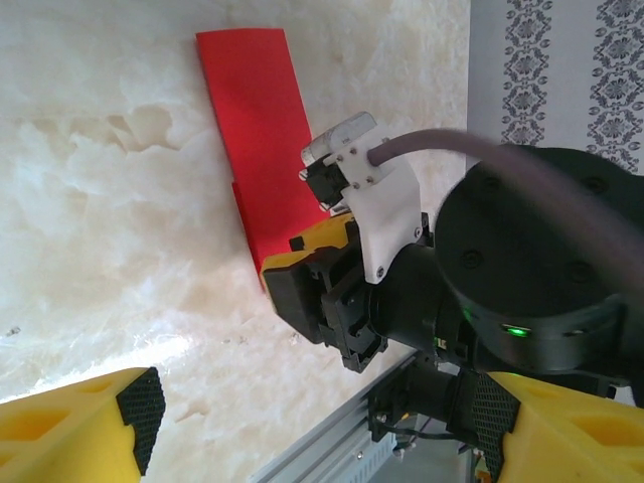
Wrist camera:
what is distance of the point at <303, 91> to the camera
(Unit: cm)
34.3 centimetres.
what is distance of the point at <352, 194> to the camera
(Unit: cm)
18.8 centimetres.
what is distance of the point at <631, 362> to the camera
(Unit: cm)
13.0 centimetres.
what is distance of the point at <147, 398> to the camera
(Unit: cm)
8.8 centimetres.
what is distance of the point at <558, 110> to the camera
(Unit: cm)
66.2 centimetres.
